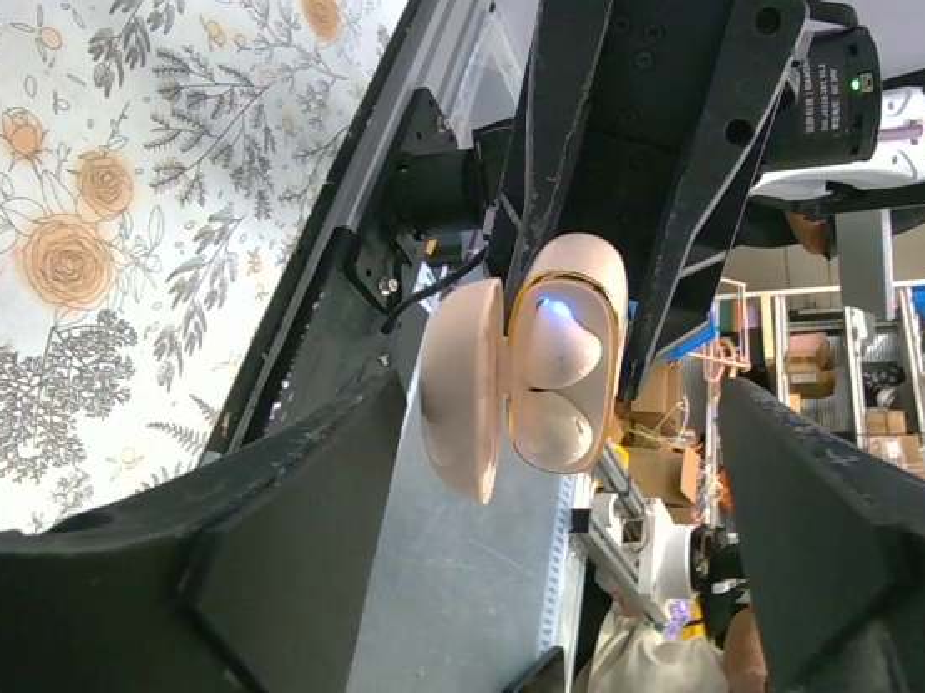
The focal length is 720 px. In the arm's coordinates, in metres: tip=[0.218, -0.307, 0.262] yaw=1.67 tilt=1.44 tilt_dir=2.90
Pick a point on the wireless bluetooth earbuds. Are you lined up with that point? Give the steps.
Wireless bluetooth earbuds: pixel (563, 354)
Spot straight below the gripper: (555, 390)
Error right in the picture: about -0.009 m
Error up in the picture: about 0.005 m
Picture right, in the arm's axes = (cos(yaw), sin(yaw)) = (cos(1.67), sin(1.67)) = (-0.099, 0.995)
Picture up, in the arm's axes = (-sin(yaw), cos(yaw)) = (-0.995, -0.099)
Move = error right * picture right + error up * picture up = -0.009 * (-0.099, 0.995) + 0.005 * (-0.995, -0.099) = (-0.004, -0.009) m
New position = tip + move = (0.218, -0.307) + (-0.004, -0.009) = (0.214, -0.316) m
Length of the move = sqrt((-0.004)^2 + (-0.009)^2) = 0.010 m
Lined up (within 0.02 m)? 0.010 < 0.02, so yes
